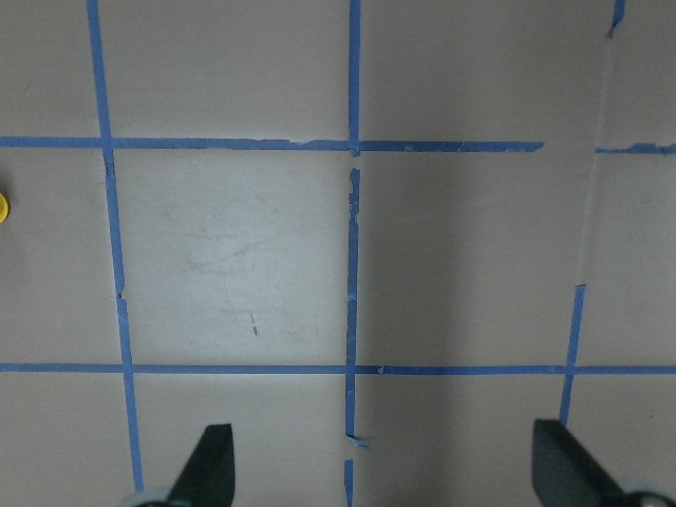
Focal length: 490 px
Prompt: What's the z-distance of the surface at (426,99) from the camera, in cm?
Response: Around 47.0 centimetres

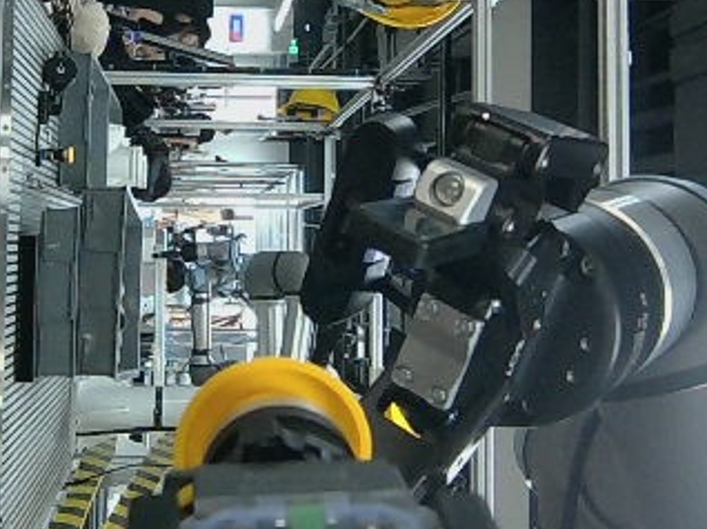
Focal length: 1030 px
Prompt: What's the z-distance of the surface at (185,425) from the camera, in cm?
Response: Around 19.5 centimetres

